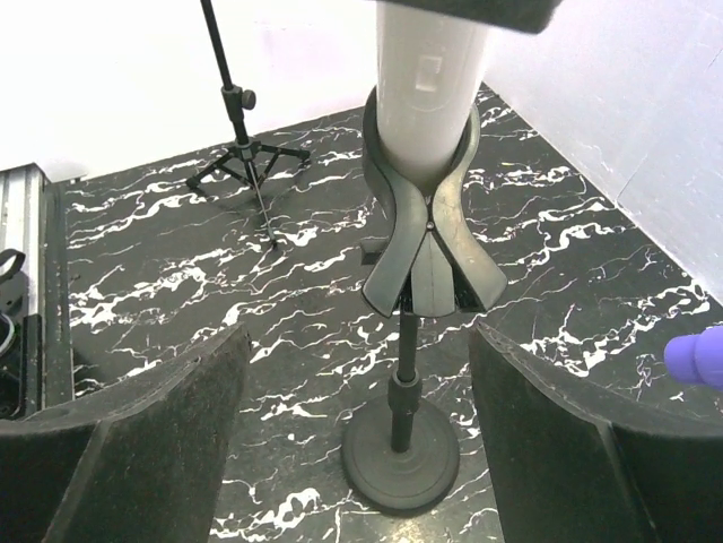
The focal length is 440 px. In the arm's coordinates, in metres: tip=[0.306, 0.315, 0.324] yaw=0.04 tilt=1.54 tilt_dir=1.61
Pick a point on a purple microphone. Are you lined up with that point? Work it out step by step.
Purple microphone: at (694, 356)
Spot straight below the gripper: (361, 515)
Error right in the picture ≈ 0.159 m
Error up in the picture ≈ 0.023 m
Picture right, in the arm's axes = (cos(yaw), sin(yaw)) = (cos(0.04), sin(0.04)) = (0.999, 0.040)
Picture up, in the arm's axes = (-sin(yaw), cos(yaw)) = (-0.040, 0.999)
Move = error right × picture right + error up × picture up = 0.159 × (0.999, 0.040) + 0.023 × (-0.040, 0.999) = (0.158, 0.029) m
New position = tip + move = (0.306, 0.315) + (0.158, 0.029) = (0.464, 0.344) m
Distance to move = √(0.158² + 0.029²) = 0.161 m
Lined up (within 0.02 m)? 0.161 ≥ 0.02, so no
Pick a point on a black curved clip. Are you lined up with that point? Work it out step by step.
Black curved clip: at (433, 268)
Spot straight below the gripper: (361, 515)
Error right in the picture ≈ 0.027 m
Error up in the picture ≈ 0.027 m
Picture right, in the arm's axes = (cos(yaw), sin(yaw)) = (cos(0.04), sin(0.04)) = (0.999, 0.040)
Picture up, in the arm's axes = (-sin(yaw), cos(yaw)) = (-0.040, 0.999)
Move = error right × picture right + error up × picture up = 0.027 × (0.999, 0.040) + 0.027 × (-0.040, 0.999) = (0.026, 0.028) m
New position = tip + move = (0.306, 0.315) + (0.026, 0.028) = (0.332, 0.343) m
Distance to move = √(0.026² + 0.028²) = 0.038 m
Lined up (within 0.02 m)? 0.038 ≥ 0.02, so no
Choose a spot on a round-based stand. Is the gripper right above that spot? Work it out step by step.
Round-based stand: at (400, 483)
Spot straight below the gripper: (361, 515)
Error right in the picture ≈ 0.035 m
Error up in the picture ≈ 0.026 m
Picture right, in the arm's axes = (cos(yaw), sin(yaw)) = (cos(0.04), sin(0.04)) = (0.999, 0.040)
Picture up, in the arm's axes = (-sin(yaw), cos(yaw)) = (-0.040, 0.999)
Move = error right × picture right + error up × picture up = 0.035 × (0.999, 0.040) + 0.026 × (-0.040, 0.999) = (0.034, 0.027) m
New position = tip + move = (0.306, 0.315) + (0.034, 0.027) = (0.340, 0.342) m
Distance to move = √(0.034² + 0.027²) = 0.043 m
Lined up (within 0.02 m)? 0.043 ≥ 0.02, so no
